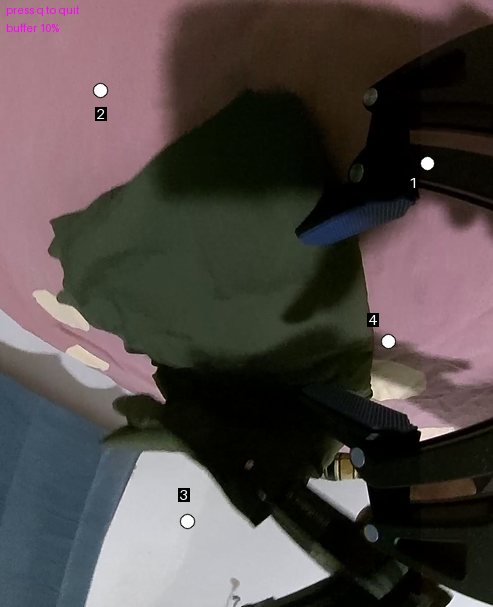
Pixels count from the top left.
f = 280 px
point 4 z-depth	18.6 centimetres
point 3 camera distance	107.3 centimetres
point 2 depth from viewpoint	8.2 centimetres
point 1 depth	4.8 centimetres
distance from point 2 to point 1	12.7 centimetres
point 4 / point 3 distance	145.8 centimetres
